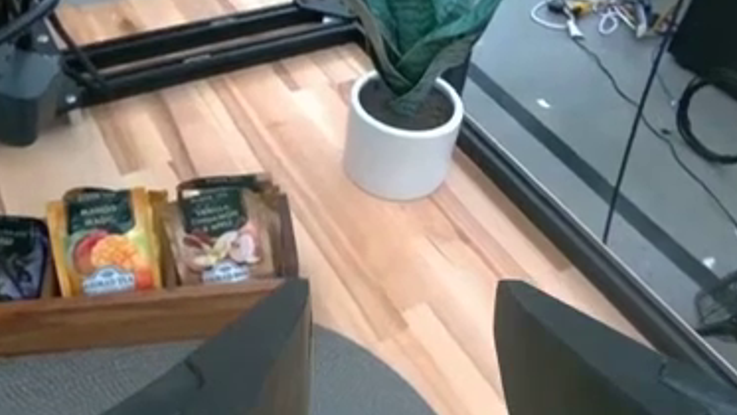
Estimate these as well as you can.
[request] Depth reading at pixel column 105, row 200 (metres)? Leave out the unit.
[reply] 0.41
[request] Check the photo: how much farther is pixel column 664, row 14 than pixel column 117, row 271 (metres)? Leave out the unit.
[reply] 2.19
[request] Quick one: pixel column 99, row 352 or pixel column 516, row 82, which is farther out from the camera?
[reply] pixel column 516, row 82
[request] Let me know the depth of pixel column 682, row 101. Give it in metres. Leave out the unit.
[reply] 2.07
